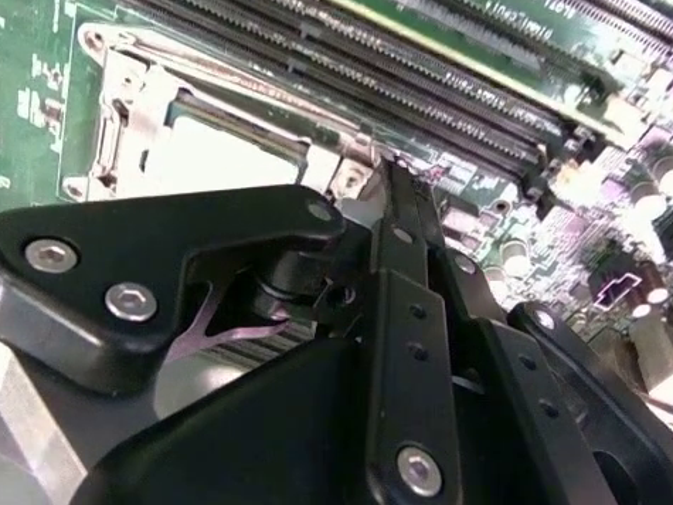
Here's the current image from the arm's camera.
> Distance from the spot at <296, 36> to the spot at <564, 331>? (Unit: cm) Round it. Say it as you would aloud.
Ten centimetres.
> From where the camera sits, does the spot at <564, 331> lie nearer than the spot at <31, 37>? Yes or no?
Yes.
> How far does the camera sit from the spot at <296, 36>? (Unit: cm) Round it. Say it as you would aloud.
Fourteen centimetres.
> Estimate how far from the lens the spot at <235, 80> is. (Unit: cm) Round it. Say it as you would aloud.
Fifteen centimetres.
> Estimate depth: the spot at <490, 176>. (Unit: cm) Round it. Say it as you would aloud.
Sixteen centimetres.
